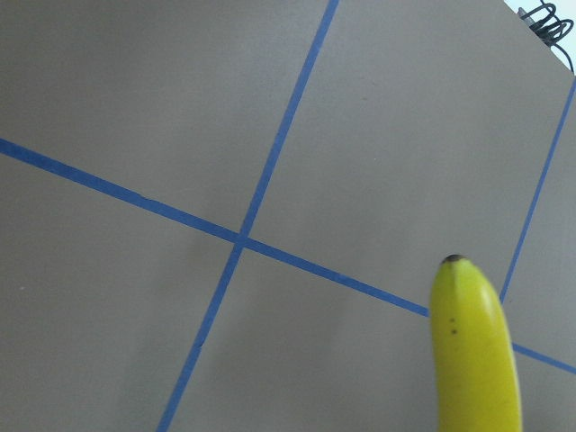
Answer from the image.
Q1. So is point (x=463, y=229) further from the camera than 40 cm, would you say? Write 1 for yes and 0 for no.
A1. 1

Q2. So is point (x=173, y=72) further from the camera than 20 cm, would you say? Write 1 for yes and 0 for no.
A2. 1

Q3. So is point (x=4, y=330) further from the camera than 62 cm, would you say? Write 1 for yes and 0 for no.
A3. 0

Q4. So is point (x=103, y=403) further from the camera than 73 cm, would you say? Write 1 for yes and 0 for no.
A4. 0

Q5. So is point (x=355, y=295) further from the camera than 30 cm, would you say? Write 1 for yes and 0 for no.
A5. 1

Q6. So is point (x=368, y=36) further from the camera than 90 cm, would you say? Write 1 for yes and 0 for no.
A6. 0

